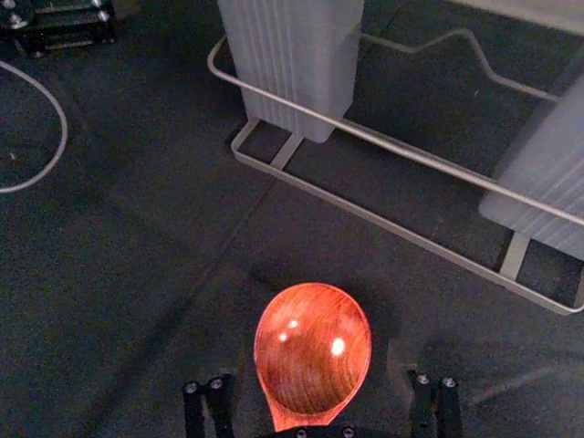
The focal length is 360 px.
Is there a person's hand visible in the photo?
No, there is no person's hand visible in the photo.
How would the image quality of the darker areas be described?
The darker areas appear dim and grainy, with little fine detail.
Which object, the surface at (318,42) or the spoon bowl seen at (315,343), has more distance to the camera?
the spoon bowl seen at (315,343)
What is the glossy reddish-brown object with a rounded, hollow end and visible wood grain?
A wooden spoon
